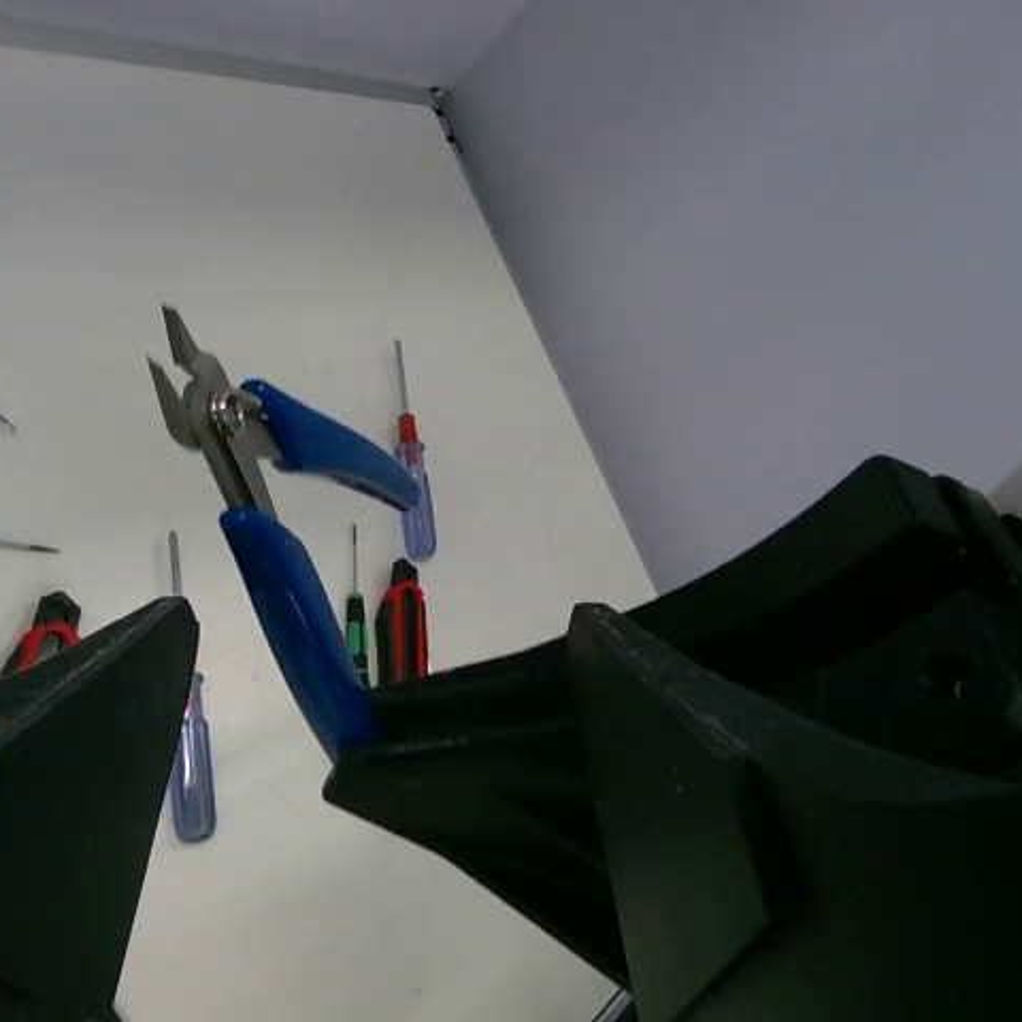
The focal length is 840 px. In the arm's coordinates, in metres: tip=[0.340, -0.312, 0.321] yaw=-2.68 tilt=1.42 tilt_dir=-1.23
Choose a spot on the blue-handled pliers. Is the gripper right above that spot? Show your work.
Blue-handled pliers: at (286, 607)
Where the gripper would land: (340, 638)
Error right in the image ≈ -0.013 m
Error up in the image ≈ 0.003 m
Image right, in the arm's axes = (cos(yaw), sin(yaw)) = (cos(-2.68), sin(-2.68)) = (-0.895, -0.445)
Image up, in the arm's axes = (-sin(yaw), cos(yaw)) = (0.445, -0.895)
Move = error right * image right + error up * image up = -0.013 * (-0.895, -0.445) + 0.003 * (0.445, -0.895) = (0.013, 0.003) m
New position = tip + move = (0.340, -0.312) + (0.013, 0.003) = (0.353, -0.309) m
Distance to move = sqrt(0.013^2 + 0.003^2) = 0.013 m
Lined up (within 0.02 m)? 0.013 < 0.02, so yes
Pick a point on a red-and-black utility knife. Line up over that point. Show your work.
Red-and-black utility knife: at (401, 622)
Where the gripper would land: (340, 638)
Error right in the image ≈ 0.210 m
Error up in the image ≈ 0.135 m
Image right, in the arm's axes = (cos(yaw), sin(yaw)) = (cos(-2.68), sin(-2.68)) = (-0.895, -0.445)
Image up, in the arm's axes = (-sin(yaw), cos(yaw)) = (0.445, -0.895)
Move = error right * image right + error up * image up = 0.210 * (-0.895, -0.445) + 0.135 * (0.445, -0.895) = (-0.128, -0.214) m
New position = tip + move = (0.340, -0.312) + (-0.128, -0.214) = (0.212, -0.526) m
Distance to move = sqrt((-0.128)^2 + (-0.214)^2) = 0.249 m
Lined up before the move (within 0.02 m)? 0.249 >= 0.02, so no
